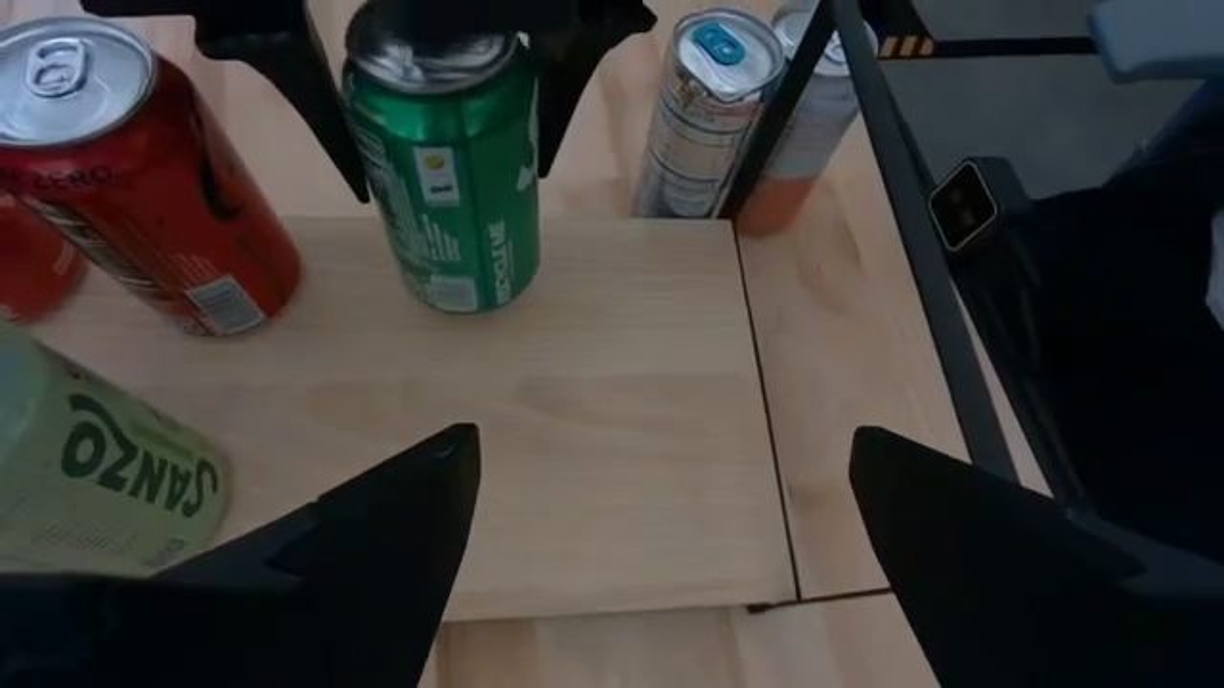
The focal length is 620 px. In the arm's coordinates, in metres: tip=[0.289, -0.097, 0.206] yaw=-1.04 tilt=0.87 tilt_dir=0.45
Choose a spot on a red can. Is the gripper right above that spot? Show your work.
Red can: at (144, 182)
Going straight down, the gripper lands at: (604, 595)
Error right in the picture ≈ -0.157 m
Error up in the picture ≈ 0.106 m
Picture right, in the arm's axes = (cos(yaw), sin(yaw)) = (cos(-1.04), sin(-1.04)) = (0.506, -0.862)
Picture up, in the arm's axes = (-sin(yaw), cos(yaw)) = (0.862, 0.506)
Move = error right × picture right + error up × picture up = -0.157 × (0.506, -0.862) + 0.106 × (0.862, 0.506) = (0.012, 0.189) m
Target = tip + move = (0.289, -0.097) + (0.012, 0.189) = (0.301, 0.092) m
Distance to move = √(0.012² + 0.189²) = 0.189 m
Lined up (within 0.02 m)? 0.189 ≥ 0.02, so no
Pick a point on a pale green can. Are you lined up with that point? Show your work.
Pale green can: at (87, 469)
Going straight down, the gripper lands at: (604, 595)
Error right in the picture ≈ -0.158 m
Error up in the picture ≈ 0.021 m
Picture right, in the arm's axes = (cos(yaw), sin(yaw)) = (cos(-1.04), sin(-1.04)) = (0.506, -0.862)
Picture up, in the arm's axes = (-sin(yaw), cos(yaw)) = (0.862, 0.506)
Move = error right × picture right + error up × picture up = -0.158 × (0.506, -0.862) + 0.021 × (0.862, 0.506) = (-0.062, 0.147) m
Target = tip + move = (0.289, -0.097) + (-0.062, 0.147) = (0.227, 0.050) m
Distance to move = √((-0.062)² + 0.147²) = 0.160 m
Lined up (within 0.02 m)? 0.160 ≥ 0.02, so no
